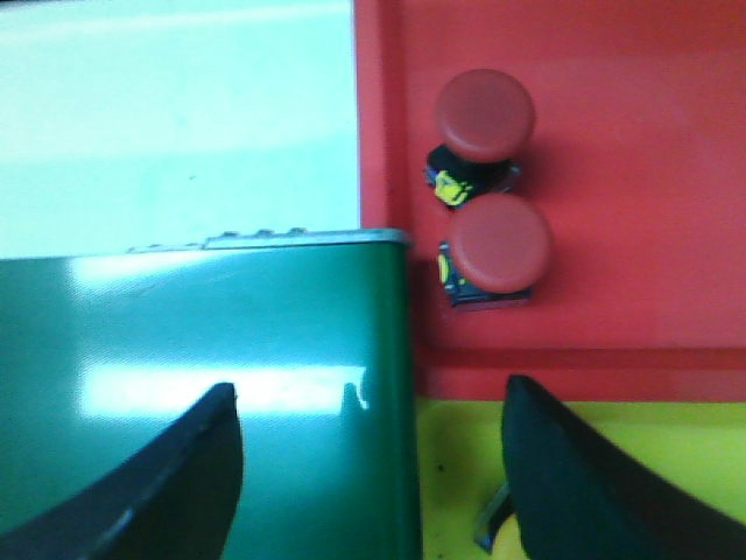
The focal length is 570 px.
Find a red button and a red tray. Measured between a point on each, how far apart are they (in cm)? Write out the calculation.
Red button: pixel (485, 116), depth ≈ 22.1 cm
Red tray: pixel (633, 160), depth ≈ 28.9 cm
Gap in the image plane ≈ 8.8 cm
Depth gap = 28.9 − 22.1 = 6.8 cm
Total distance = √(gap in the image plane² + depth gap²) = √(8.8² + 6.8²) = 11.1 cm
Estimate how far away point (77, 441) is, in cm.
21.7
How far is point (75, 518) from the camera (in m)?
0.069
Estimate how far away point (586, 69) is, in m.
0.301
